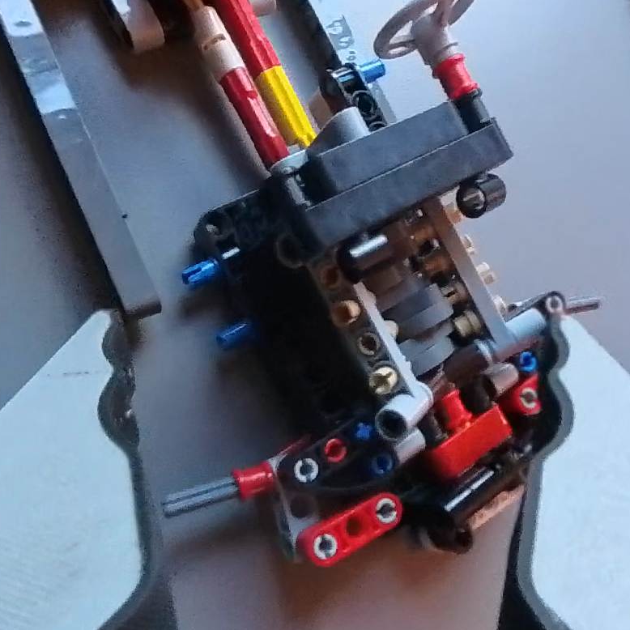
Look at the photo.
> The point at (x=379, y=176) or the point at (x=118, y=161), which one's closer?
the point at (x=379, y=176)
> The point at (x=85, y=624) or the point at (x=612, y=269), which one's closer?
the point at (x=85, y=624)
> The point at (x=612, y=141) or the point at (x=500, y=337), which one's closer?
the point at (x=500, y=337)
> In this picture, how far from the camera is the point at (x=406, y=51)?
0.146 metres
